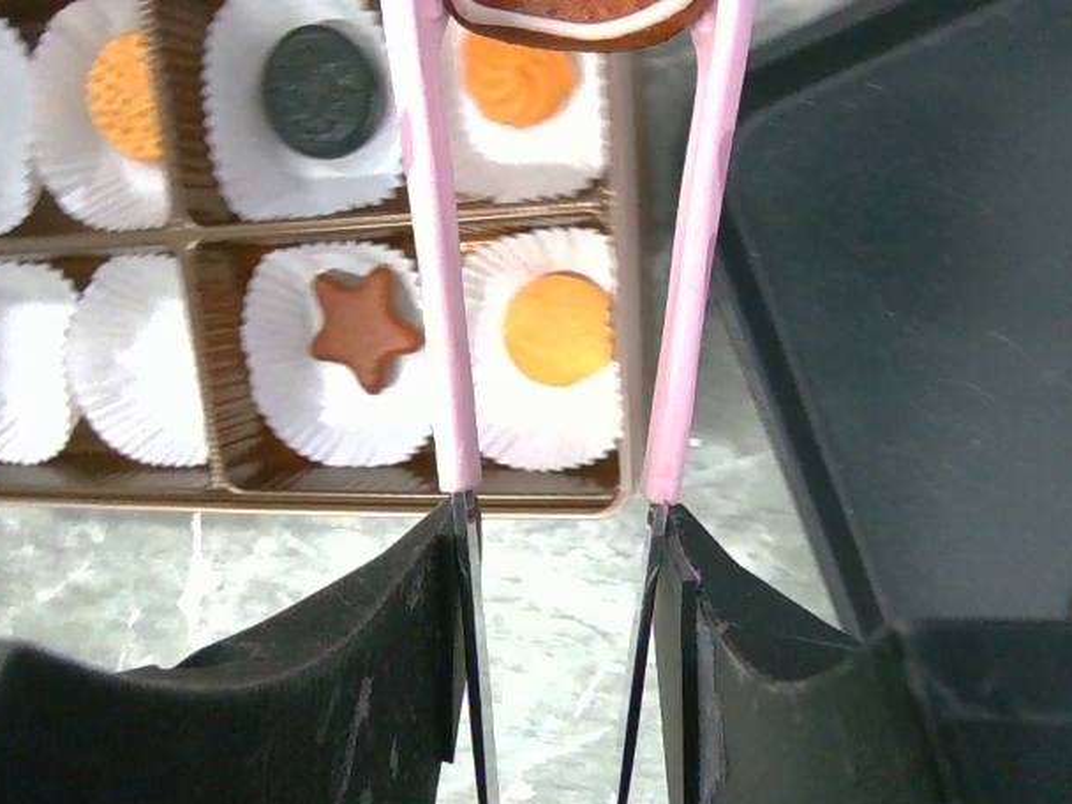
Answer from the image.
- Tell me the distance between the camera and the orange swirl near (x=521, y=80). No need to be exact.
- Maybe 0.27 m.
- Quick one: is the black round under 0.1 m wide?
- Yes.
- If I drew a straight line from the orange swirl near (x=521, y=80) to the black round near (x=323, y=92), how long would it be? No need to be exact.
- Roughly 0.08 m.
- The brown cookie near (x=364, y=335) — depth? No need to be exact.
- Roughly 0.30 m from the viewpoint.
